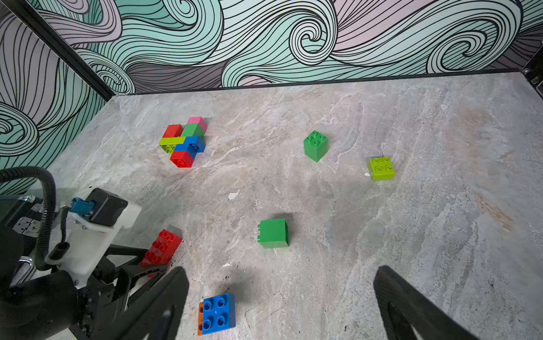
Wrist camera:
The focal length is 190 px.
Suppose the image is a map with north at the top. Is the upright green brick at x=315, y=145 north of the tipped green brick at x=273, y=233?
A) no
B) yes

B)

From the camera's view, which of the two is not the leftmost: the blue brick at x=219, y=313 or the lime brick at x=381, y=168?
A) the blue brick
B) the lime brick

B)

If the arm picks up the blue brick at x=219, y=313 and sets it down on the upright green brick at x=315, y=145, is its sideways motion in the image rightward?
A) no
B) yes

B)

If a wiper moved leftward across the whole photo, which would it pass later, the lime brick at x=381, y=168 or the tipped green brick at x=273, y=233?
A) the tipped green brick
B) the lime brick

A)

